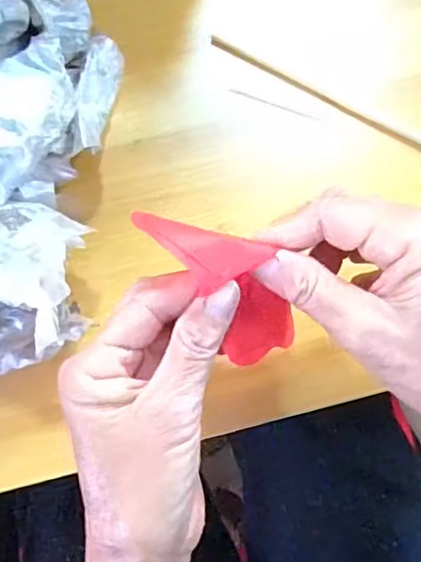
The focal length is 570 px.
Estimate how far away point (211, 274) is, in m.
0.23
